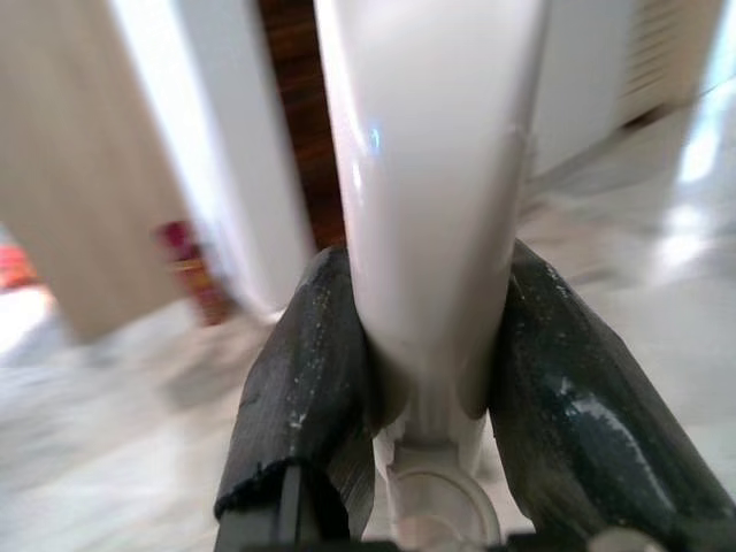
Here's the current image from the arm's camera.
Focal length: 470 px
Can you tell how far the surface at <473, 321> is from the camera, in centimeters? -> 6.0
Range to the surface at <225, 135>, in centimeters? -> 93.2
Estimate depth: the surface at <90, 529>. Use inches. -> 35.0
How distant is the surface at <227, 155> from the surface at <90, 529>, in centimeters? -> 76.9
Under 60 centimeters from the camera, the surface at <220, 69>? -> No
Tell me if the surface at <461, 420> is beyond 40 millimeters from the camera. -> Yes
